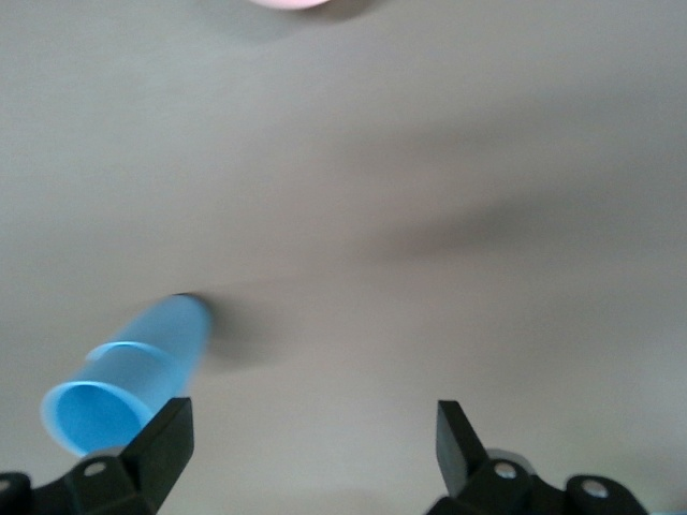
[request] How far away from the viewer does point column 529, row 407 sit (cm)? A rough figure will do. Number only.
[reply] 47
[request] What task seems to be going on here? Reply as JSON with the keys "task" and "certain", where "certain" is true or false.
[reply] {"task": "possibly picking up or sorting the blue cups with the gripper", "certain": false}
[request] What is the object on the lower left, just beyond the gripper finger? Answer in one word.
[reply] Cups
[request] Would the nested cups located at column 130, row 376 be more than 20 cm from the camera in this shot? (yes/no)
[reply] Yes.
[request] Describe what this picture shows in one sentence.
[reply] Two black gripper fingers reach in from the bottom edge over a plain grey surface, with blue cups stacked one inside another lying on their side at the lower left and part of a pink object at the top edge.
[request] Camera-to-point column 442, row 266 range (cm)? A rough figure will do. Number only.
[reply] 40
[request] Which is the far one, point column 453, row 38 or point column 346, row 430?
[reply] point column 346, row 430
